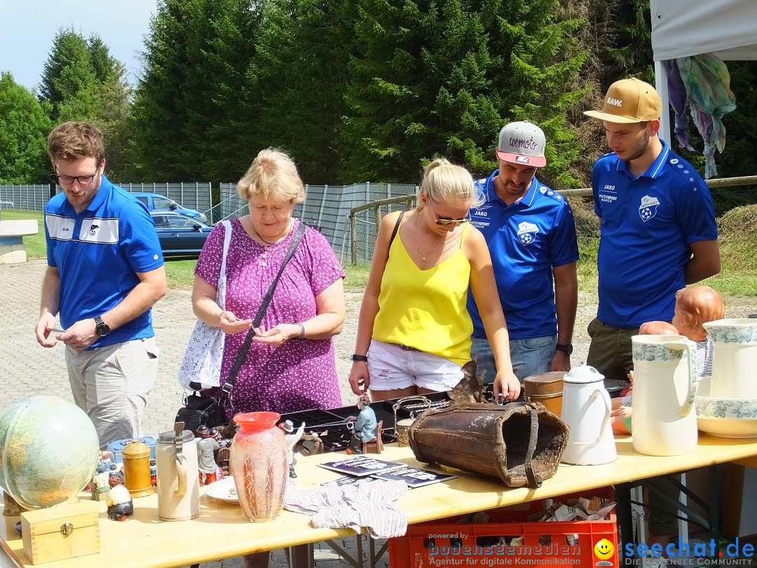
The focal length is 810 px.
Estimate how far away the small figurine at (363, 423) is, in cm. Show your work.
Edge pixels: (365, 394), (355, 453)
True size: about 19.8 cm
Size in pixels = sqrt((365 - 355)^2 + (453 - 394)^2) = 60 px
Distance = focal length * true size / size in pixels = 810 * 19.8 / 60 = 267.3 cm
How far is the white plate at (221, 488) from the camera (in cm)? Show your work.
Edge pixels: (204, 490), (236, 490)
True size: about 9.0 cm
Size in pixels = 236 - 204 = 32 px
Distance = focal length * true size / size in pixels = 810 * 9.0 / 32 = 227.8 cm
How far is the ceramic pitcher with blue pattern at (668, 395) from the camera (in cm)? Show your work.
Edge pixels: (663, 335), (662, 456)
True size: about 36.8 cm
Size in pixels = sqrt((663 - 662)^2 + (456 - 335)^2) = 121 px
Distance = focal length * true size / size in pixels = 810 * 36.8 / 121 = 246.3 cm
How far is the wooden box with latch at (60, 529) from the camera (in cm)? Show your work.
Edge pixels: (21, 532), (99, 532)
True size: about 18.4 cm
Size in pixels = 99 - 21 = 78 px
Distance = focal length * true size / size in pixels = 810 * 18.4 / 78 = 191.1 cm
